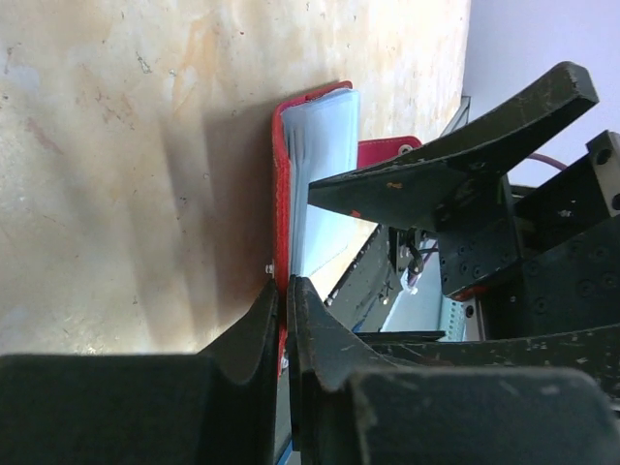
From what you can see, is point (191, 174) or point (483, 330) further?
point (483, 330)

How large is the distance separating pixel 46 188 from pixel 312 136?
5.19 inches

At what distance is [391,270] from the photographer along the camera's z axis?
42.2 centimetres

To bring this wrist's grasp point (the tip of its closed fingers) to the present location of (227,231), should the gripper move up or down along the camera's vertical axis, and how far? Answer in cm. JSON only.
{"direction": "up", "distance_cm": 2.0}

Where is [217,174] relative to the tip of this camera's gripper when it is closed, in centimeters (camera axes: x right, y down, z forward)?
(-3.0, -4.2, 1.6)

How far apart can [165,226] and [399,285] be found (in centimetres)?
34.6

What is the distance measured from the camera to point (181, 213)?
0.151 m

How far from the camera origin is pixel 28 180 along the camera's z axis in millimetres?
100

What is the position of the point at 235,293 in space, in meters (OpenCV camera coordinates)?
(-0.035, 0.028, 0.193)

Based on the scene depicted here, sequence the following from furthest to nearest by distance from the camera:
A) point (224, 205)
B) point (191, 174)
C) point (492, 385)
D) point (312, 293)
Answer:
point (224, 205) → point (191, 174) → point (312, 293) → point (492, 385)

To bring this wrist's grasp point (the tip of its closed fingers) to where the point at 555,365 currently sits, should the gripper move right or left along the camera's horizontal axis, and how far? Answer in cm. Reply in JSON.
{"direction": "right", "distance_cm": 7.7}

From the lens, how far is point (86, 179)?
0.114m

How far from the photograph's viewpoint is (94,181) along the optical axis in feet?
0.380

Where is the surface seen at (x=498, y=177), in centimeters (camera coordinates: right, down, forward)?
(8.2, -2.4, 18.7)

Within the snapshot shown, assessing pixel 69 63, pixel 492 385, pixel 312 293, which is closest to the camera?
pixel 492 385

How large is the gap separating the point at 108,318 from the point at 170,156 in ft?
0.186

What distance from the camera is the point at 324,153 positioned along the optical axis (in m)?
0.223

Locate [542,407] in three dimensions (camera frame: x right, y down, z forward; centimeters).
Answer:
(1.8, 1.4, 3.3)

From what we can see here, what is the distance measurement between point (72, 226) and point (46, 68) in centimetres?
4.1

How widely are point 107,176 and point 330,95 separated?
0.468 feet

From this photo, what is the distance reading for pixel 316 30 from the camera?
0.213 metres

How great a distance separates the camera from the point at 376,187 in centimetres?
19.6

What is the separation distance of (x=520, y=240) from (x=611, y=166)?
41 mm

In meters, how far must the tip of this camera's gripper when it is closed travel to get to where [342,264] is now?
0.170

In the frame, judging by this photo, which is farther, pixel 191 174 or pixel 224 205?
pixel 224 205

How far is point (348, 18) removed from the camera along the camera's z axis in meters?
0.245

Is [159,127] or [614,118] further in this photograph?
[614,118]
